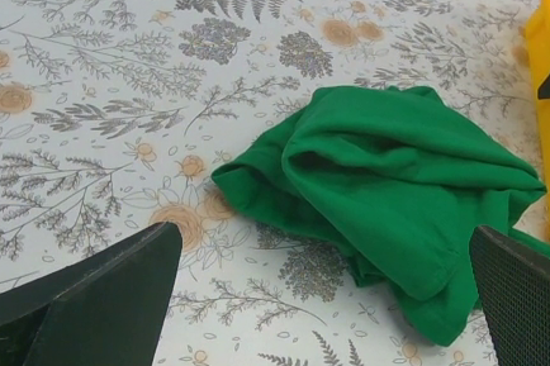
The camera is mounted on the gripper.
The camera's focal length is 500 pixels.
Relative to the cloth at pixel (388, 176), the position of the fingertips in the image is lower.
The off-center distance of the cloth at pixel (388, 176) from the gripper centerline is 0.05 m to the right.
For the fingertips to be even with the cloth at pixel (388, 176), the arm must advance 0.16 m.
